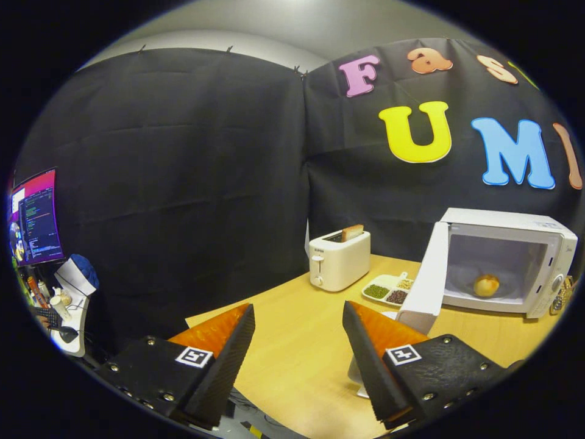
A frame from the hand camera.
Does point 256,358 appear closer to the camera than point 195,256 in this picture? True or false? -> True.
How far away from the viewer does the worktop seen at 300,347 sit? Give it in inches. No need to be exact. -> 12
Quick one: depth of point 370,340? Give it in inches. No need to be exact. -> 3
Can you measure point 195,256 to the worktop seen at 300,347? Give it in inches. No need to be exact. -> 22
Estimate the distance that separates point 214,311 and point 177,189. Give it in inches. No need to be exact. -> 19
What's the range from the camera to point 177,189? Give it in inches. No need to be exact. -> 25
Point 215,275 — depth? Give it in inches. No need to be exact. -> 29
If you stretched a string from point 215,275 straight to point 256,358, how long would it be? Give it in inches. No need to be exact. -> 21
